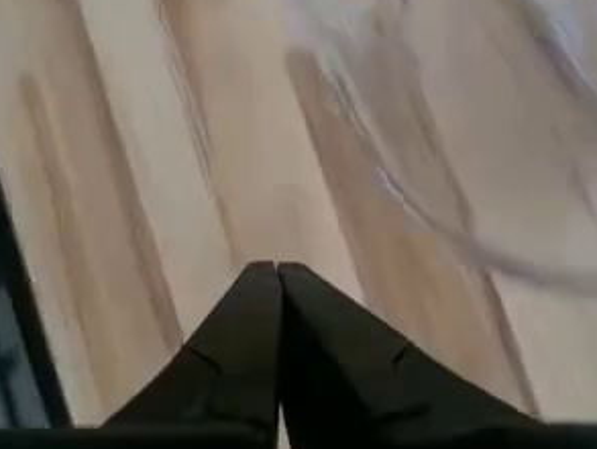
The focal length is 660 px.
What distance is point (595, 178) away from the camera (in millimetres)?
192

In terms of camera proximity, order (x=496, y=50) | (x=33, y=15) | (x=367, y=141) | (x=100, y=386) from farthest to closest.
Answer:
(x=100, y=386) → (x=33, y=15) → (x=367, y=141) → (x=496, y=50)

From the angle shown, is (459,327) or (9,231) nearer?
(459,327)

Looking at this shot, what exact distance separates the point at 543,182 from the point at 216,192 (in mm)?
117

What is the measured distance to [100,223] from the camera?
29.5 centimetres

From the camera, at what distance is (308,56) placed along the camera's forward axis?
22.5cm

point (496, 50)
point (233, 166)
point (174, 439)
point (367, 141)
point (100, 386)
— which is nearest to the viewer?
point (174, 439)

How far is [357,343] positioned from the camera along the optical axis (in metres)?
0.08

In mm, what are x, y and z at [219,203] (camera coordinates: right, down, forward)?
(-32, -9, 258)

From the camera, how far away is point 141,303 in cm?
29.4

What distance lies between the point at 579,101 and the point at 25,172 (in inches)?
9.77

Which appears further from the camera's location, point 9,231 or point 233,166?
point 9,231

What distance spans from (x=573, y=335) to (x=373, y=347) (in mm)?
148

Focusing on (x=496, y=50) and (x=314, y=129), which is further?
(x=314, y=129)

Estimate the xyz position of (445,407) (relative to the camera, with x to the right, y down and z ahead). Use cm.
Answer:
(1.3, 1.7, 6.4)

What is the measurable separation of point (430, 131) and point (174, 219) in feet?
0.38

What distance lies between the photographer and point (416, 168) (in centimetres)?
21.6

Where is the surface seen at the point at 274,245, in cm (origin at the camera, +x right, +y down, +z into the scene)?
(-1.0, 0.8, 25.0)

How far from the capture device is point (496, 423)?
0.06 m

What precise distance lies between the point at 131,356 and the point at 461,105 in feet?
0.62

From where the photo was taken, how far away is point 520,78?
19.5 cm

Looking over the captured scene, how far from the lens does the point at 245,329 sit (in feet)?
0.26

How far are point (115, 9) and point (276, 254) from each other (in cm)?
12.1
